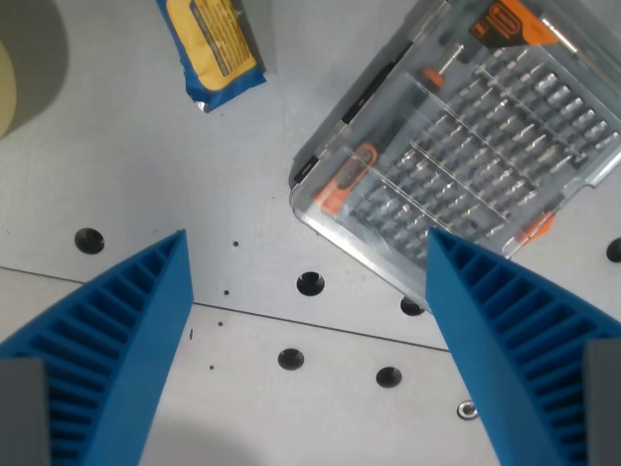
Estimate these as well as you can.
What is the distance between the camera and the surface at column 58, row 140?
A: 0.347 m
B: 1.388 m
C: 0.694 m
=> A: 0.347 m
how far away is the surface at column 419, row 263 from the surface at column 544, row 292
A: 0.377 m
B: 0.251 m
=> B: 0.251 m
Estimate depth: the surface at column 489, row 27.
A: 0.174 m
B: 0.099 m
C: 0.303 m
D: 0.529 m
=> C: 0.303 m
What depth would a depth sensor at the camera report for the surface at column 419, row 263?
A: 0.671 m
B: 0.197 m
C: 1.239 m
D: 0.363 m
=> D: 0.363 m
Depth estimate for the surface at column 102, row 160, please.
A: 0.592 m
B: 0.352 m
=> B: 0.352 m
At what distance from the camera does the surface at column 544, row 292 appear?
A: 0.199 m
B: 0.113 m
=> B: 0.113 m
